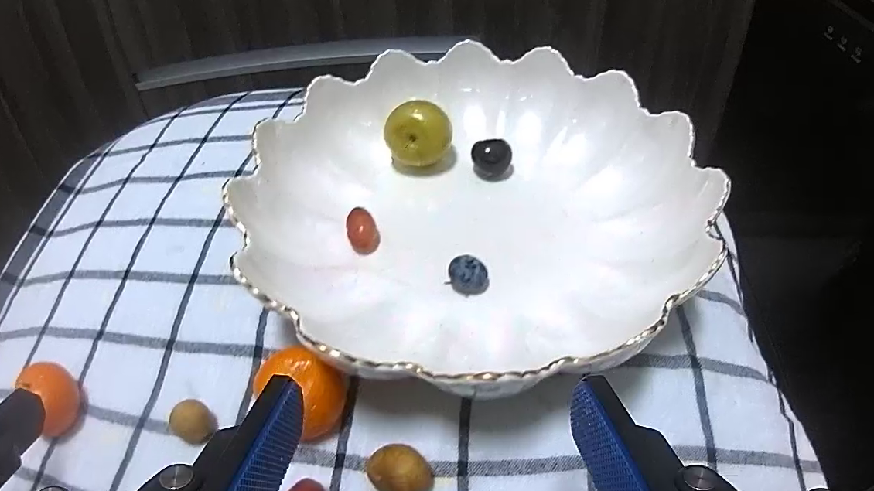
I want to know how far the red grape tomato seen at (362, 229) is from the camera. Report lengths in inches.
Approx. 11.3 in.
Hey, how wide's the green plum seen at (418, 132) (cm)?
Approx. 4.6 cm.
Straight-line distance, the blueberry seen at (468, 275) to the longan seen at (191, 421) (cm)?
Approx. 16.7 cm.
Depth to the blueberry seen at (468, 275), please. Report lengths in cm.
Approx. 26.0 cm.
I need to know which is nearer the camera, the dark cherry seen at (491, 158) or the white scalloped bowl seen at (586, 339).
The white scalloped bowl.
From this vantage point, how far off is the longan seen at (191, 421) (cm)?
Approx. 20.9 cm.
